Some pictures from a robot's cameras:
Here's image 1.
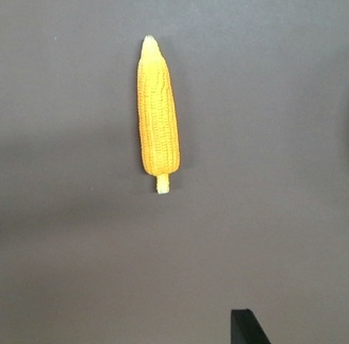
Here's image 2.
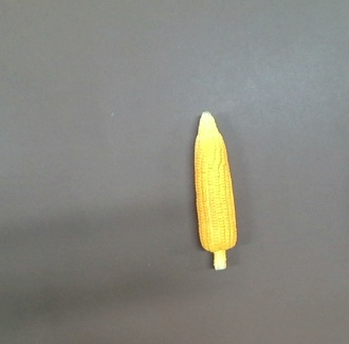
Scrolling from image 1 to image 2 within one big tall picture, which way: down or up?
up
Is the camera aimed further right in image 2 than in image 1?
no
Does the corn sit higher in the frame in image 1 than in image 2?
yes
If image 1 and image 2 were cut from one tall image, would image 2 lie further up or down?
up
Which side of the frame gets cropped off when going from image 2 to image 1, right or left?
left
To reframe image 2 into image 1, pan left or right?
right
